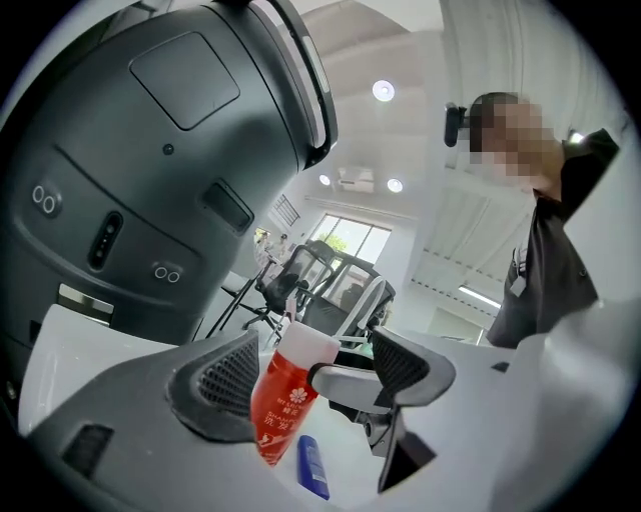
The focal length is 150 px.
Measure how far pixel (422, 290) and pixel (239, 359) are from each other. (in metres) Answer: 5.074 meters
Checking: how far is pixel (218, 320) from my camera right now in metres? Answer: 0.783 meters
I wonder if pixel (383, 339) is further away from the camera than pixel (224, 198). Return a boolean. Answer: False
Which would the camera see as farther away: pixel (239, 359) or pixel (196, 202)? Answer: Pixel (196, 202)
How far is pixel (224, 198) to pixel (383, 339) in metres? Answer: 0.300 meters
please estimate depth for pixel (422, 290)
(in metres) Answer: 3.938 meters
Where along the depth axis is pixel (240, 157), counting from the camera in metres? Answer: 0.223 meters
